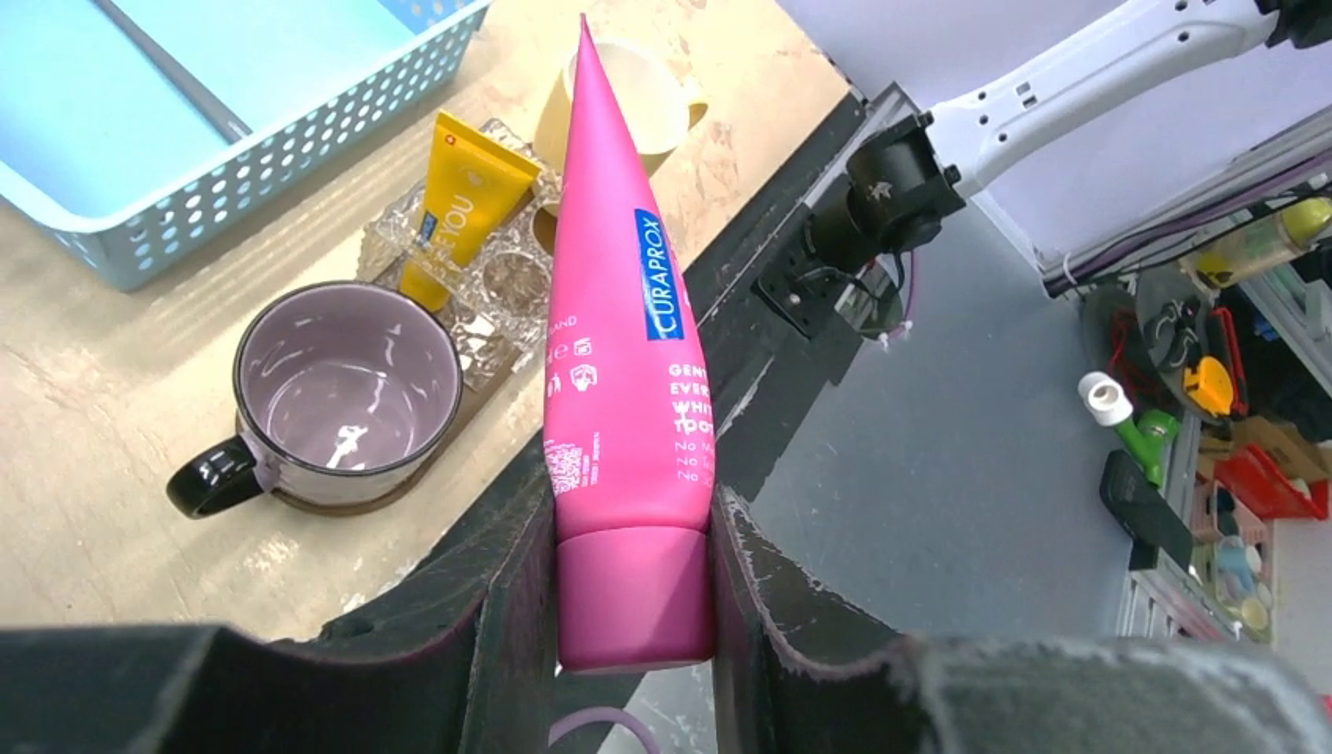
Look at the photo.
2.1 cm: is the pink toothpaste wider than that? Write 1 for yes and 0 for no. 1
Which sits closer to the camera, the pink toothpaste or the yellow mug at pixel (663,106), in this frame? Of the pink toothpaste and the yellow mug at pixel (663,106), the one in front from the camera's view is the pink toothpaste.
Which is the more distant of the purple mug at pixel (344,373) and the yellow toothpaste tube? Between the purple mug at pixel (344,373) and the yellow toothpaste tube, the greater distance from the camera belongs to the purple mug.
